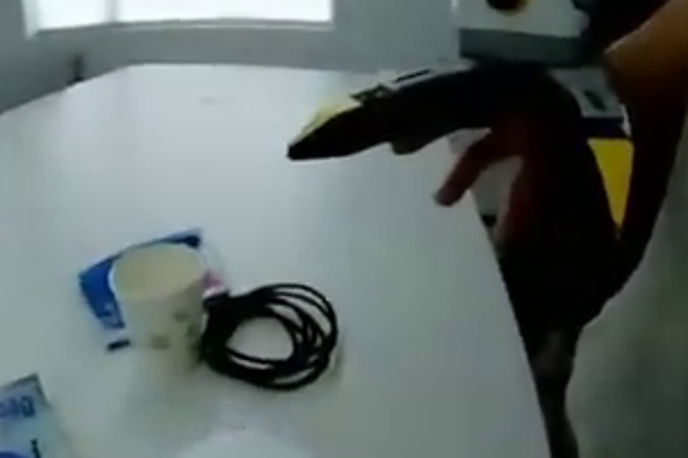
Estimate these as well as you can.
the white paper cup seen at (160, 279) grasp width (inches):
2.4
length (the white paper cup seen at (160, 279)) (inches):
3.4
